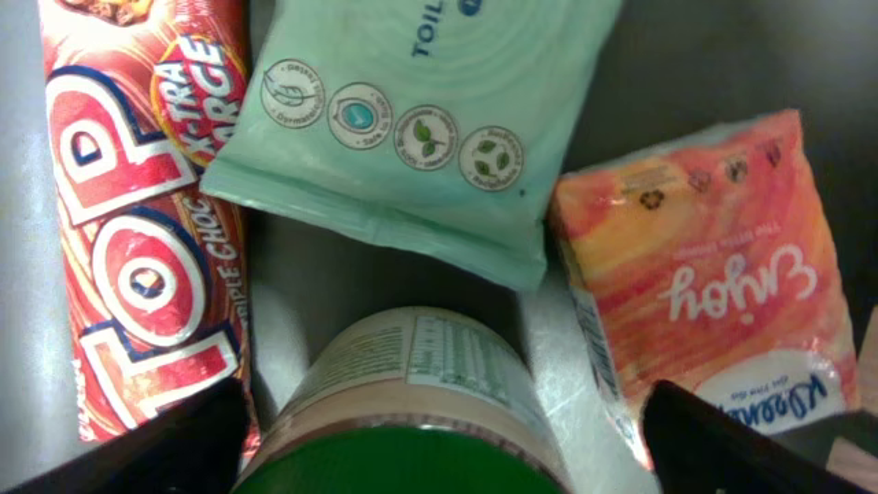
Of the pink-orange tissue pack at (690, 221) and the red snack bar, which one is farther from the gripper's fingertips? -> The red snack bar
Does a 2cm forward stroke of the gripper leave the fingertips short of the mint-green soft pack at (398, 144)? -> Yes
Image-space vertical direction needed to move the pink-orange tissue pack at (690, 221) onto the container at (413, 417): up or down? -> Down
in the image, relative to the red snack bar, is the container at (413, 417) left or right? -> Right
relative to the pink-orange tissue pack at (690, 221), is the mint-green soft pack at (398, 144) down or up in the photo -> Up
To place the mint-green soft pack at (398, 144) at the pink-orange tissue pack at (690, 221), which direction across the image would it travel, left or right? -> Right
